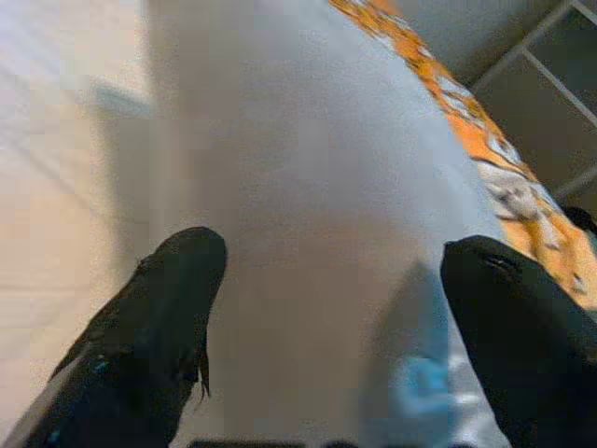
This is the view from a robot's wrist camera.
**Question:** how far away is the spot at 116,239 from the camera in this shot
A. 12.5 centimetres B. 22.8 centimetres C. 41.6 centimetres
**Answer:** B. 22.8 centimetres

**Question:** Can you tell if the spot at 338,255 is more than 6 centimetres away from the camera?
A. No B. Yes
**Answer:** B. Yes

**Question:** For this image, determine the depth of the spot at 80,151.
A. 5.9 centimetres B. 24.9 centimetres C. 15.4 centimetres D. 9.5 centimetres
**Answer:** B. 24.9 centimetres

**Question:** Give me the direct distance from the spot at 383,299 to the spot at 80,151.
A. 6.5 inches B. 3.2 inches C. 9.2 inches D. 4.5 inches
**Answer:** C. 9.2 inches

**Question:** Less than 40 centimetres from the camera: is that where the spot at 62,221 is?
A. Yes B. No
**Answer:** A. Yes

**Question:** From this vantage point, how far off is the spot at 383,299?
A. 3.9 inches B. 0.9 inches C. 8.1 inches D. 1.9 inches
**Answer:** A. 3.9 inches

